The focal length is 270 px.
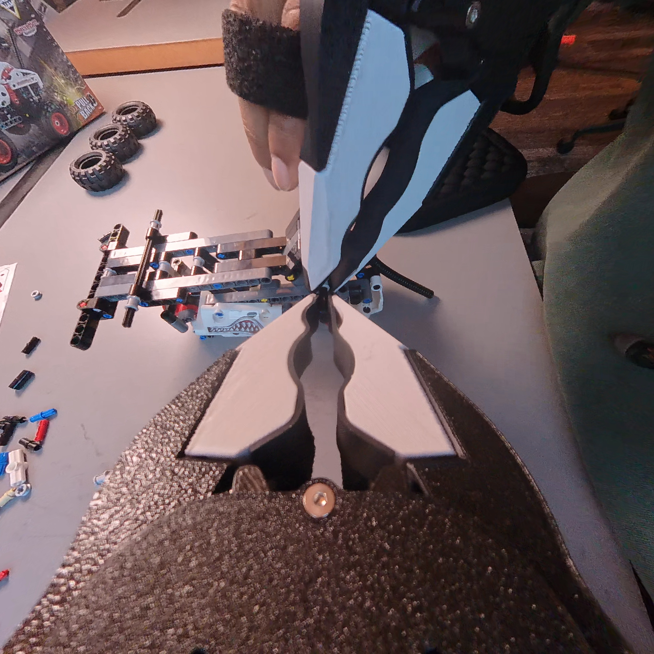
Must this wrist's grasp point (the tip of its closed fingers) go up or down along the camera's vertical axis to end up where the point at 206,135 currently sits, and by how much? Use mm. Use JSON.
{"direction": "up", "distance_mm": 254}

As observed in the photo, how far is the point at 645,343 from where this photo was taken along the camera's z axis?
137mm

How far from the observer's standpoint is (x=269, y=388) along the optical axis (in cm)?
8.2

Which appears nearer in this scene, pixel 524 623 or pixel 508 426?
pixel 524 623

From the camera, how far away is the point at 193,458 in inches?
2.48

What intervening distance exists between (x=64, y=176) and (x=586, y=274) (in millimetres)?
573

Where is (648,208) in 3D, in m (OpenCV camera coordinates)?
(0.154, -0.057, 0.132)

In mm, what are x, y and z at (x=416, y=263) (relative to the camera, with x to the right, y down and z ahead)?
(82, -58, 252)

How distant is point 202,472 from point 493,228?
30.2 centimetres

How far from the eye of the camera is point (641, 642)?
0.441ft

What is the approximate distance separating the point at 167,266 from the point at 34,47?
0.441 metres

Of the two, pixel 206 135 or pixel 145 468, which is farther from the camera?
pixel 206 135

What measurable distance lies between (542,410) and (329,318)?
0.166 m

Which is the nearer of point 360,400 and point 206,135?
point 360,400

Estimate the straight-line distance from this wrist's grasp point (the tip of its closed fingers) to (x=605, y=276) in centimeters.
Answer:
15.7

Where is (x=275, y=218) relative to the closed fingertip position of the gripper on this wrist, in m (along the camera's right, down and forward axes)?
(-0.055, -0.102, 0.143)

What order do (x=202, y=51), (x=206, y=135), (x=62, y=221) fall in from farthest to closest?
1. (x=202, y=51)
2. (x=206, y=135)
3. (x=62, y=221)

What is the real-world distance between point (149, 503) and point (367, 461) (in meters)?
0.049

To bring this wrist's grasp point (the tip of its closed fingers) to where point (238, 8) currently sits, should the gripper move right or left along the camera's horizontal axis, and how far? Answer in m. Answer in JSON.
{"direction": "left", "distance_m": 0.028}

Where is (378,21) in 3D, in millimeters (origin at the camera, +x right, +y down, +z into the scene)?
(14, -83, 74)

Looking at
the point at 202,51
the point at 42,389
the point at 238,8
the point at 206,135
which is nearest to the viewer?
the point at 238,8

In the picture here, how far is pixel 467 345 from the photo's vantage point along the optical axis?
0.698 ft

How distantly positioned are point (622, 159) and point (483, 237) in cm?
10.4

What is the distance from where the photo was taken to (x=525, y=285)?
0.758ft

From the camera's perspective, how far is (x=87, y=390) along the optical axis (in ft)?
0.736

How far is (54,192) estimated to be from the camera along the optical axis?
1.159 feet

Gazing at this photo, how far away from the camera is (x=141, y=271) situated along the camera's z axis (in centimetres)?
18.0
